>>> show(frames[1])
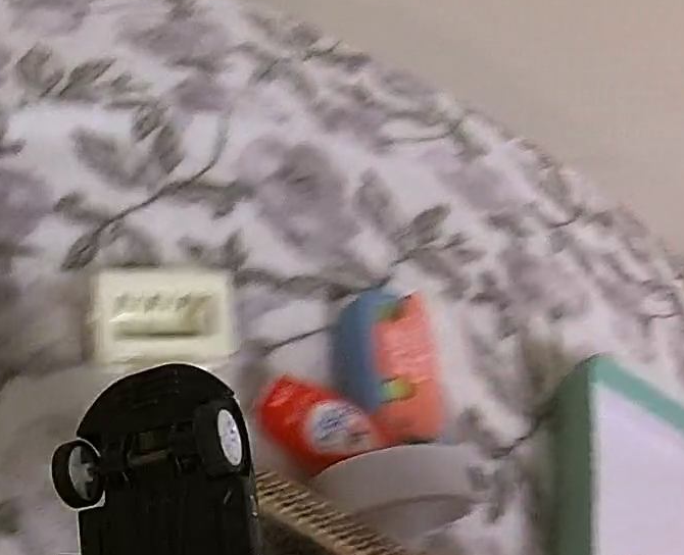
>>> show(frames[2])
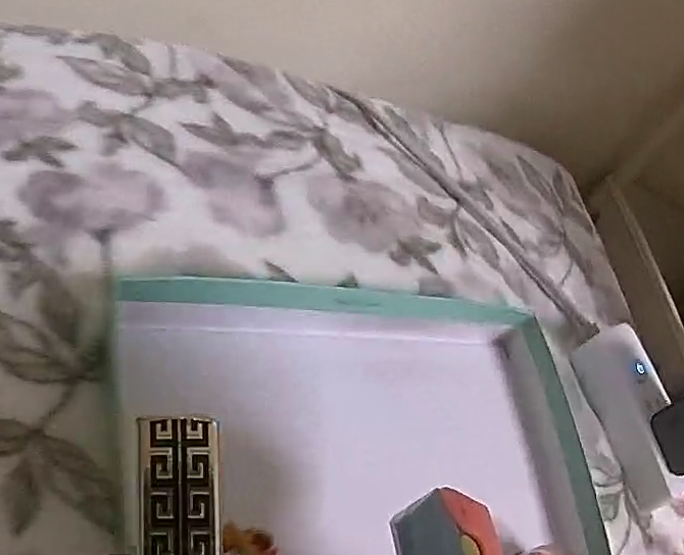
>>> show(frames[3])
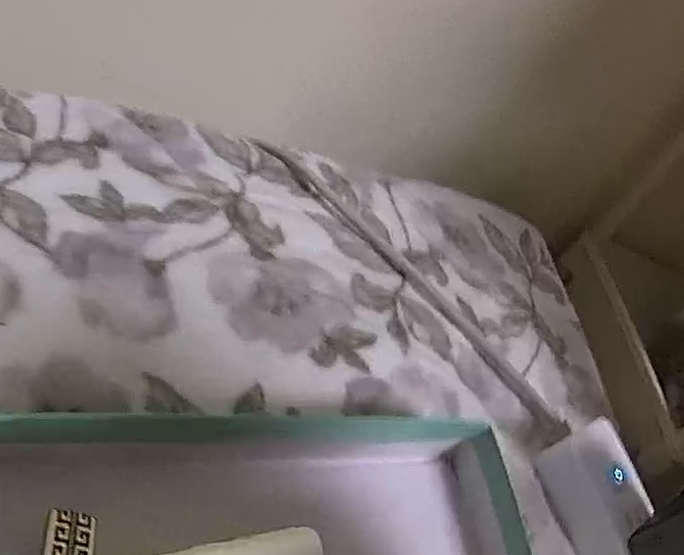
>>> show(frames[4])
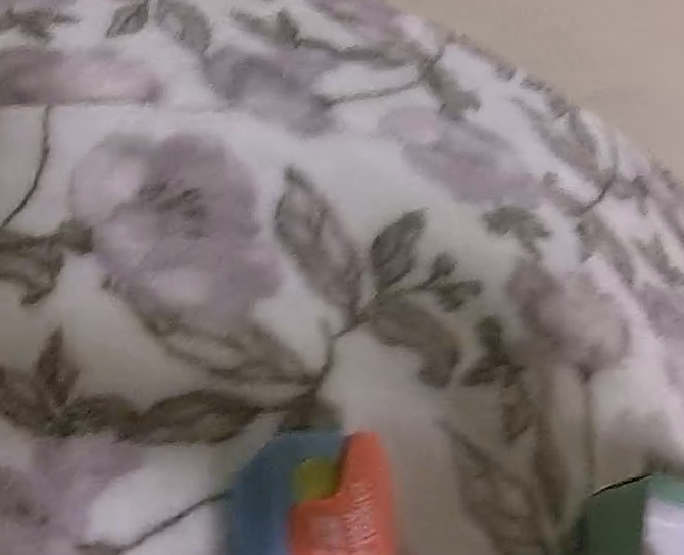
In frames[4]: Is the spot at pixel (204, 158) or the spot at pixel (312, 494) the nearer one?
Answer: spot at pixel (312, 494)
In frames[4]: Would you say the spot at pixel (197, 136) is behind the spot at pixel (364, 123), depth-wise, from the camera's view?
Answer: no
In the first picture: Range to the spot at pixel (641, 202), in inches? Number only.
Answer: 19.3
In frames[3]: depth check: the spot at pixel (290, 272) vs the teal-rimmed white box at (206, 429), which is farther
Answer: spot at pixel (290, 272)
